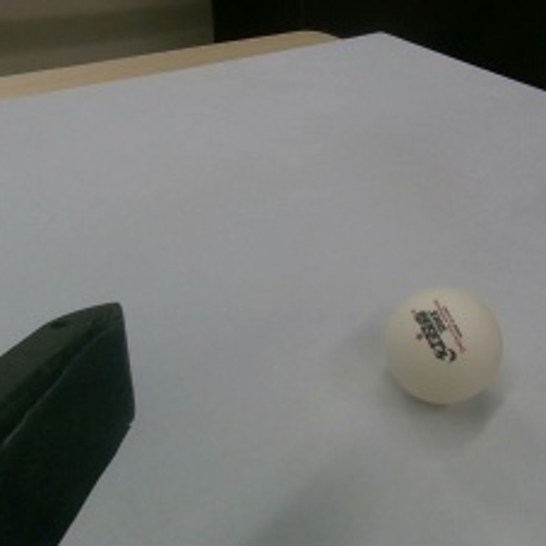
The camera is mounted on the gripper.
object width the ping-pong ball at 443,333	1.4 inches
